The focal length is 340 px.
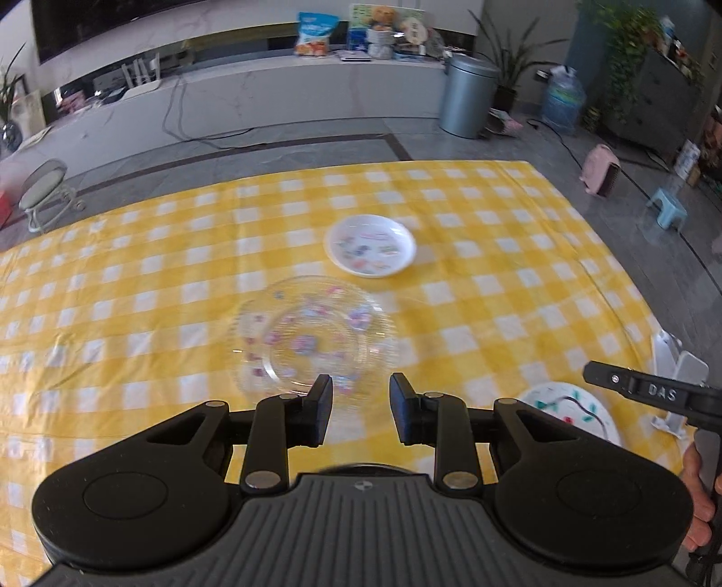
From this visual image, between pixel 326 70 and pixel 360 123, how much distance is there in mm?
318

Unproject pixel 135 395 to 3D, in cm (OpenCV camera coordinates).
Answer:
(-21.2, 8.7, 25.4)

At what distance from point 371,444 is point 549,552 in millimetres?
231

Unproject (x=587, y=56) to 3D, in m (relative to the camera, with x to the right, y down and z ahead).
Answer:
(1.609, -1.749, 1.496)

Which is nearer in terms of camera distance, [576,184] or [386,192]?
[386,192]

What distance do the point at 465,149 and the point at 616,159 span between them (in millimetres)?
766

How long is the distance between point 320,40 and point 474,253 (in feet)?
5.017

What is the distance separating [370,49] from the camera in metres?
1.329

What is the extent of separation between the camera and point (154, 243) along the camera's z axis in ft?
1.210

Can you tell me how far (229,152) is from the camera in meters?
1.255

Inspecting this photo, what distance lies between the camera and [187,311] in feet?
1.030

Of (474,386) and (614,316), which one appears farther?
(614,316)

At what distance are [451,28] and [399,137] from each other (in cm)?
83.0

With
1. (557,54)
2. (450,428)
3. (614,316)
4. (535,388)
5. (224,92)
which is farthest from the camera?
(557,54)

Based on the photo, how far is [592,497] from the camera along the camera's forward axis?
0.046m

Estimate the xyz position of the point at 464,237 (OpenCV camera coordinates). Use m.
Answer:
(0.128, -0.081, 0.406)

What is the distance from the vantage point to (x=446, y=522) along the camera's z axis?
0.048m

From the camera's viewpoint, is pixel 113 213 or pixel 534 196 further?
pixel 534 196

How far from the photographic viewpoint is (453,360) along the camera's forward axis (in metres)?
0.303

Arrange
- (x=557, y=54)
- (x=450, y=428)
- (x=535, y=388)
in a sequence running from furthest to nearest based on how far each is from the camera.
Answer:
(x=557, y=54), (x=535, y=388), (x=450, y=428)

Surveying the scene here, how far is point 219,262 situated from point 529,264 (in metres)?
0.375

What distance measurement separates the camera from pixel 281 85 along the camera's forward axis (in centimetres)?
126.8

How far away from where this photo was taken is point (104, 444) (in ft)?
0.723
